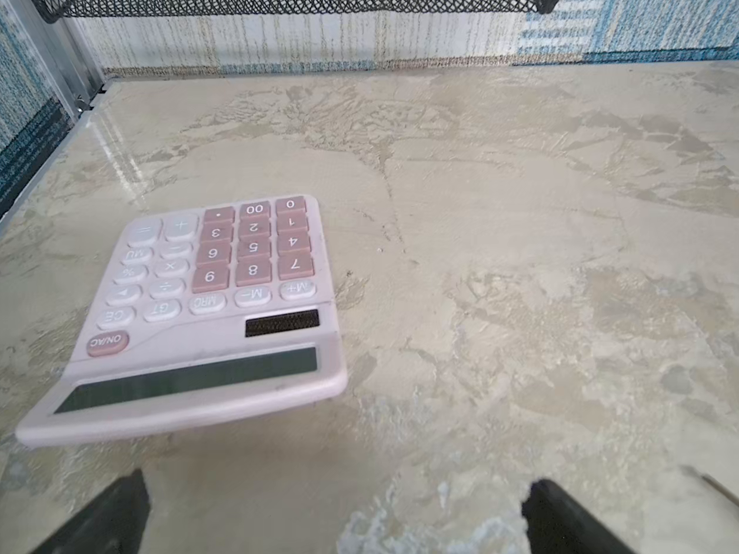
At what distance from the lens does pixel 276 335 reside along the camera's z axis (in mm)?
167

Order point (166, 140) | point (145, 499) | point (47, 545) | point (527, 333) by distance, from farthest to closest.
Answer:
point (166, 140) > point (527, 333) > point (145, 499) > point (47, 545)

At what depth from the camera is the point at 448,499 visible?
0.519 feet

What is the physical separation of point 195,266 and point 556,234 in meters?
0.20

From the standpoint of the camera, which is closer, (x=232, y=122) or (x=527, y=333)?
(x=527, y=333)

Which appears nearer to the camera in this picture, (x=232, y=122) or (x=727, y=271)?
(x=727, y=271)

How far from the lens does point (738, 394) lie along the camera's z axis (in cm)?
18.7

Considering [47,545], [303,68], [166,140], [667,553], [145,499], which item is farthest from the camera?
[303,68]

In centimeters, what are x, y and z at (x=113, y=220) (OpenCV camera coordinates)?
(-17.0, -3.5, 24.6)

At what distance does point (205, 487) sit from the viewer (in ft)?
0.51

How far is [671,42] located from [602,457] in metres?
0.40

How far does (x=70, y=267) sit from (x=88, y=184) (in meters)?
0.08

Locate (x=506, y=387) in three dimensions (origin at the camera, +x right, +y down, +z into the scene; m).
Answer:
(0.061, 0.047, 0.186)

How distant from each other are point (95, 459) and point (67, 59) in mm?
375

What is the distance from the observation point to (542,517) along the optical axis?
91 millimetres

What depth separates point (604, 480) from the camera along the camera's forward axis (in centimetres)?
16.5

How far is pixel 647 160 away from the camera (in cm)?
28.5

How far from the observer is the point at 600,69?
0.36m

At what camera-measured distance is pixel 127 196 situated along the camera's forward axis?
26.0cm

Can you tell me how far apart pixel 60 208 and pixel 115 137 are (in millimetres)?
79

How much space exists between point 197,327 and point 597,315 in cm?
19.5

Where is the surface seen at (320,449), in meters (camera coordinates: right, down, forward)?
(-0.022, 0.069, 0.167)

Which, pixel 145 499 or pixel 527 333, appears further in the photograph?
pixel 527 333
